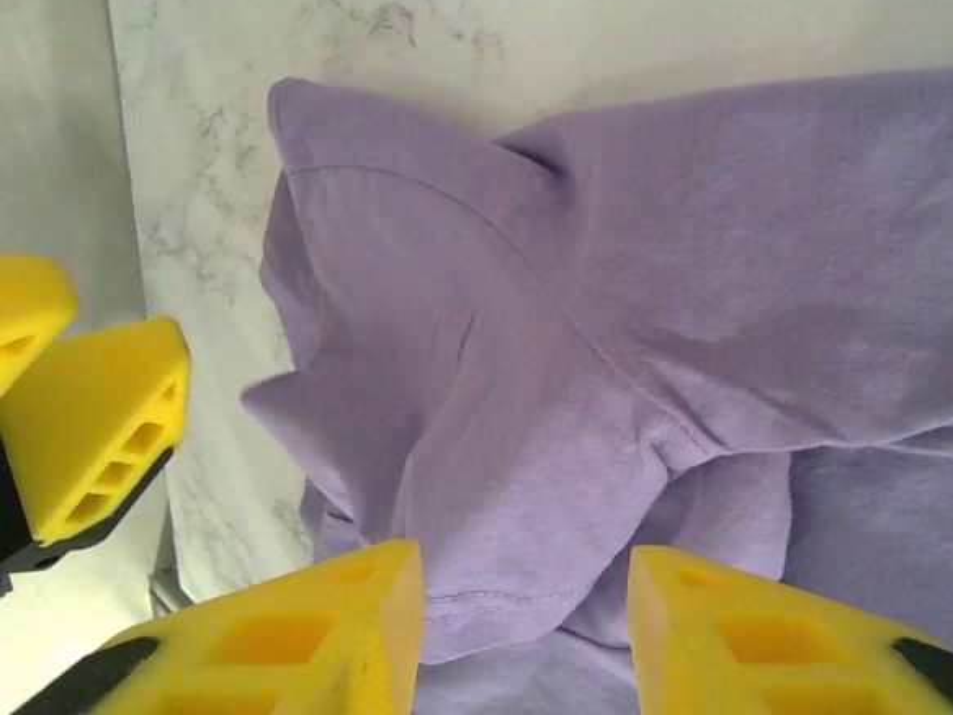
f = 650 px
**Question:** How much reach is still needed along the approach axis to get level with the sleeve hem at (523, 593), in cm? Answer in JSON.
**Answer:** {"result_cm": 4.2}

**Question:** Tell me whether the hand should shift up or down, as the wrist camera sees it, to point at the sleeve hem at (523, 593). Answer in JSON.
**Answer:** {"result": "down"}

